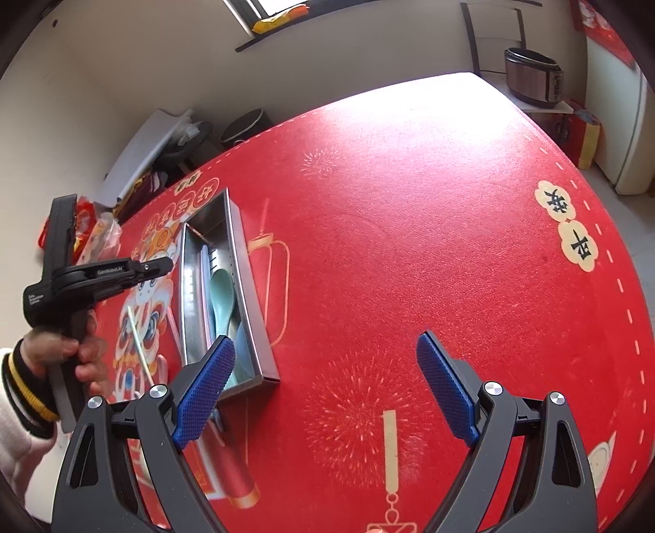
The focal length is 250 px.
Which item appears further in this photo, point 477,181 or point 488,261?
point 477,181

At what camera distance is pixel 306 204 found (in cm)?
30.9

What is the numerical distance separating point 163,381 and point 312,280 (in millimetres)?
241

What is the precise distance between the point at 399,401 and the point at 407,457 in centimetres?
4.7

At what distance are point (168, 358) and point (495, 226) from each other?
42.0cm

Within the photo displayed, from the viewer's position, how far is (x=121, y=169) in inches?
31.73

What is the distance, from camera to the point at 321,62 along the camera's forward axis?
0.838 m

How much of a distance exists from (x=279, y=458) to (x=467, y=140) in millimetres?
410

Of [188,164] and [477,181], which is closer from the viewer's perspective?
[477,181]

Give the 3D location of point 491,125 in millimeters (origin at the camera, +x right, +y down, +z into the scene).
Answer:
(234, -204, 250)

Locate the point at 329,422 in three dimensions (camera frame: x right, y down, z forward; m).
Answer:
(0.006, 0.122, 0.180)

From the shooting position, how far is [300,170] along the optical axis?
13.87 inches

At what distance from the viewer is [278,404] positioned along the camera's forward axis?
0.205 metres

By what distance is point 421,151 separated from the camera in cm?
27.6

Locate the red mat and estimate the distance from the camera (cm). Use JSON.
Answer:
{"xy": [409, 205], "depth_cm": 24.6}

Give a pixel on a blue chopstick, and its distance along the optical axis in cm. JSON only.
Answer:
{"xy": [204, 283], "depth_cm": 31.6}

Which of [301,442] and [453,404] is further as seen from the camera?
[301,442]

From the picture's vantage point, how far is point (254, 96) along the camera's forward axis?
38.25 inches

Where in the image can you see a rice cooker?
[532, 78]

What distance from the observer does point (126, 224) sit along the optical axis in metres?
0.677

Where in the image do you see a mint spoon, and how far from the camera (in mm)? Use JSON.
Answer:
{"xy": [223, 295], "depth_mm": 274}

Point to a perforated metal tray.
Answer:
[246,263]
